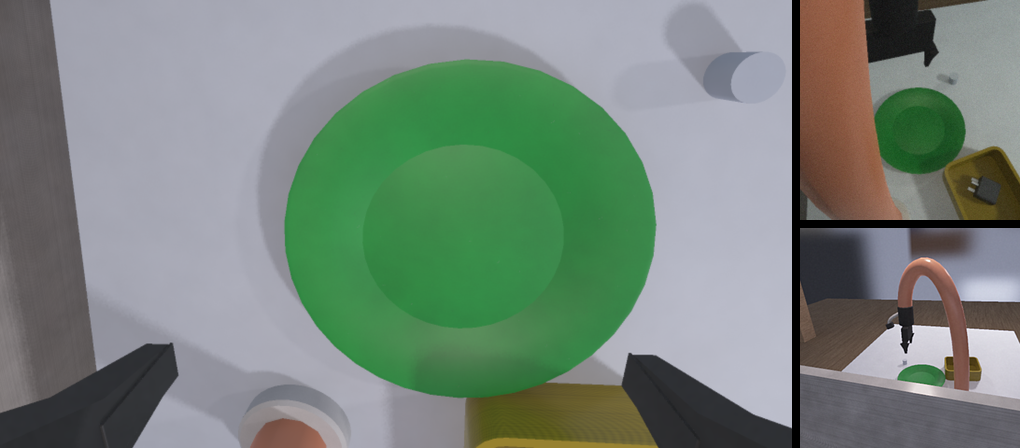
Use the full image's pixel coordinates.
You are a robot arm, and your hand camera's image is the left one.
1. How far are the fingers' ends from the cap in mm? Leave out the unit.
236
